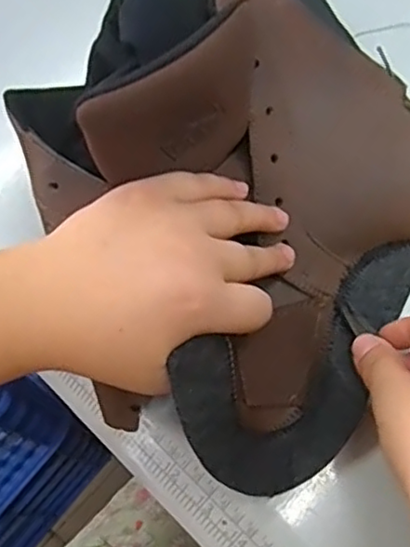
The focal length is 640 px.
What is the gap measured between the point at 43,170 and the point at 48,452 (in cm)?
51.9

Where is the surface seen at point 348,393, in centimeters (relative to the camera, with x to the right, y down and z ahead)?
(7.5, 6.3, 33.1)

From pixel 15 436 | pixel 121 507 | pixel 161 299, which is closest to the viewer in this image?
pixel 161 299

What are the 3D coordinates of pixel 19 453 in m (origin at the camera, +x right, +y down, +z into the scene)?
(-0.216, 0.209, 0.734)

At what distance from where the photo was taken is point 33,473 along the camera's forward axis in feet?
2.474

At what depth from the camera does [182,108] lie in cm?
29.4

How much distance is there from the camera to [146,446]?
35.3 cm

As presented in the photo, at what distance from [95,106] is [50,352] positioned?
0.342 feet

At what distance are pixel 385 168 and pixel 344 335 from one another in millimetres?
96

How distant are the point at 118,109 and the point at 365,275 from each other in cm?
17.4

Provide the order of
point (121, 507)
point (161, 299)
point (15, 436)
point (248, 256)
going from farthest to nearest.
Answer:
point (15, 436)
point (121, 507)
point (248, 256)
point (161, 299)

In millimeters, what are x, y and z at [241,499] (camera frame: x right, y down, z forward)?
(19, 120, 332)

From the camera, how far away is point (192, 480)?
1.130 feet

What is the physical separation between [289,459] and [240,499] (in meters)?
0.034

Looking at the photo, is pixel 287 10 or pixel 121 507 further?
pixel 121 507

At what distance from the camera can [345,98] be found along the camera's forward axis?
0.354 meters

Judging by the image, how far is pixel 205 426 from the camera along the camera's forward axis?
299 mm

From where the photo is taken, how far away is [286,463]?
330mm

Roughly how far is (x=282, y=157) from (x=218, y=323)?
0.373 ft

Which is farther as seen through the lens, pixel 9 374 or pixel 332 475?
pixel 332 475

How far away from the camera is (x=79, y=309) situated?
0.894 feet

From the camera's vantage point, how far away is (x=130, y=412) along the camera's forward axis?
0.321 m

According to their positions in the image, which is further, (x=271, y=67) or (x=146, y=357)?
(x=271, y=67)
